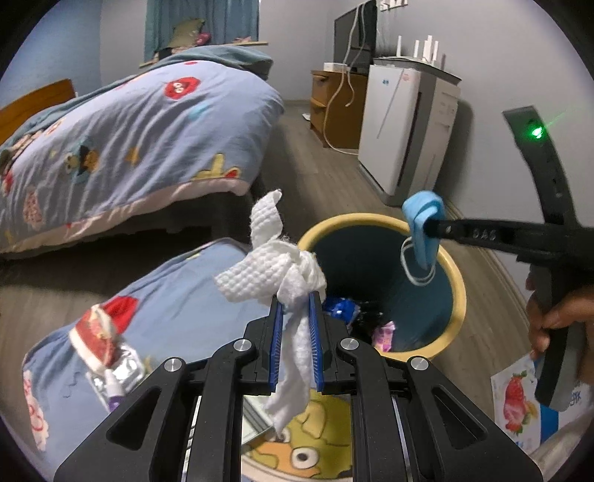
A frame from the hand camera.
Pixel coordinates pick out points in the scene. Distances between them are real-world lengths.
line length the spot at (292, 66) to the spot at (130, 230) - 275.8 cm
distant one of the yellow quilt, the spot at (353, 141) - not in view
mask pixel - (423, 207)
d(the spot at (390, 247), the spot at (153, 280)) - 40.5 cm
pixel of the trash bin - (455, 282)
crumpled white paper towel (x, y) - (273, 264)
